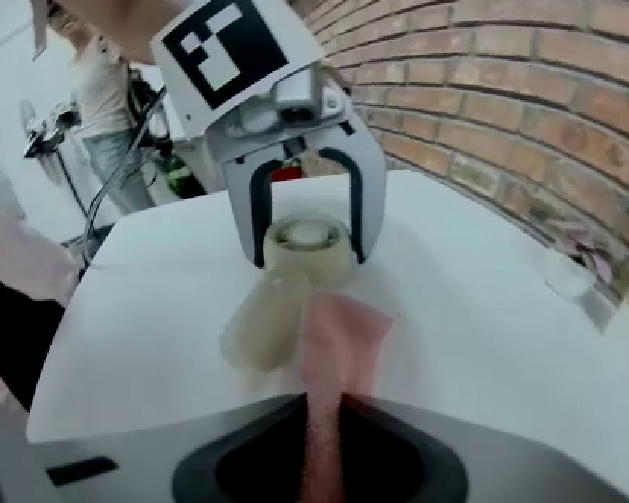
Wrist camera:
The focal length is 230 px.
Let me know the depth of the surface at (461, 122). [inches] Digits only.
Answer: 13.7
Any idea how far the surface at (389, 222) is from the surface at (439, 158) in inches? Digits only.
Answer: 9.9
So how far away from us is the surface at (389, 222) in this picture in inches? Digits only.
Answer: 11.4
